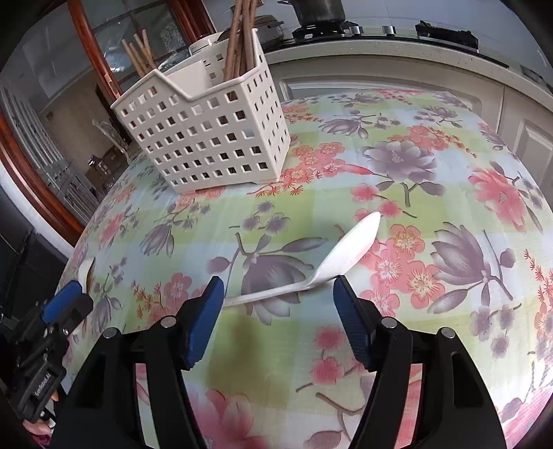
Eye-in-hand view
(1) Estimate, in the real 3D scene, the distance from the spot at pixel (x=98, y=171) to the spot at pixel (x=427, y=279). A rough figure will do.
Solution: 5901 mm
(2) The spot at pixel (x=98, y=171) is less than 9200 mm from camera, true?
Solution: yes
(3) Estimate the camera's range to the spot at pixel (x=427, y=279). A rough figure will do.
Solution: 110 mm
(4) Please tell me the depth of the spot at pixel (x=406, y=380) as seen from the camera. A rough figure will do.
Solution: 44 mm
(5) What is the depth value of the spot at pixel (x=256, y=63)? A rough figure will do.
Solution: 148 mm
(6) How distant is the spot at pixel (x=256, y=63) from the spot at pixel (x=247, y=130)? A rough figure will do.
Solution: 68 mm
(7) Please tell me the depth of the spot at pixel (x=247, y=130) as seen from the camera. A rough figure will do.
Solution: 164 mm
(8) If I drew a straight line from the spot at pixel (x=211, y=171) to the spot at pixel (x=406, y=380), how long would it be? A rough figure will do.
Solution: 225 mm
